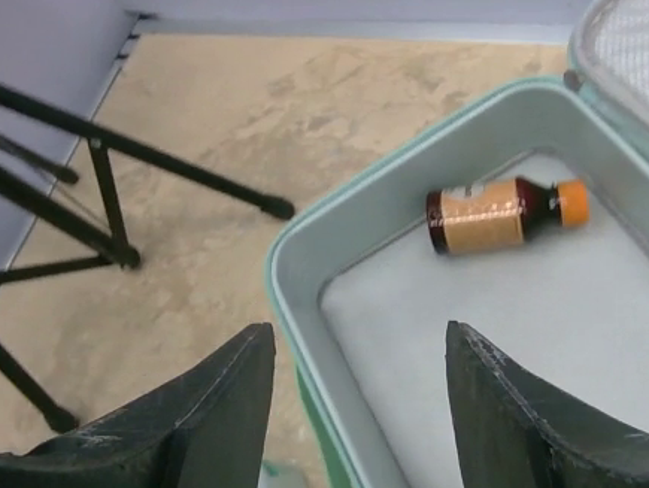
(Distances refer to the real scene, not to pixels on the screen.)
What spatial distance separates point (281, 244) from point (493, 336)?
5.85 inches

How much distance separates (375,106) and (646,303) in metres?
0.268

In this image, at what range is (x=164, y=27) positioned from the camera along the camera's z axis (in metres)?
0.691

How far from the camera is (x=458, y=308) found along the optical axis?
1.275ft

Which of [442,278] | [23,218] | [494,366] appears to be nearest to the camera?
[494,366]

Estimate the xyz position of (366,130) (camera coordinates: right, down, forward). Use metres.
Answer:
(0.036, -0.095, 0.495)

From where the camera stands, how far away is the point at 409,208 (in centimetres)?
40.9

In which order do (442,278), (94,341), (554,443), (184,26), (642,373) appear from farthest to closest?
(184,26) > (94,341) > (442,278) > (642,373) > (554,443)

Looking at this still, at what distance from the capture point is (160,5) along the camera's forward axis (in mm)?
685

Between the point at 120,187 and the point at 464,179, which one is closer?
the point at 464,179

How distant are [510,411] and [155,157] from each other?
0.364m

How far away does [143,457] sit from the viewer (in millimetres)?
67

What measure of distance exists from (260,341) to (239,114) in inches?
18.07

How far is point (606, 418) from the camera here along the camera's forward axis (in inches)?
3.26

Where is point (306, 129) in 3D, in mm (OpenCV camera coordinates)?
(-15, -100, 522)

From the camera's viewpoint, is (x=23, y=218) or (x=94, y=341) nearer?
(x=94, y=341)

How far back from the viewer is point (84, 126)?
1.238 feet

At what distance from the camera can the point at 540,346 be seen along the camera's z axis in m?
0.357

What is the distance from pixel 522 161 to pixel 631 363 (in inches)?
6.26

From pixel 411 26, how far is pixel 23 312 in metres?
0.445

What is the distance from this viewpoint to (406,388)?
1.242 ft

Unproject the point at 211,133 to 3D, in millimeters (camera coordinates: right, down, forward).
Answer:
(-106, -104, 566)
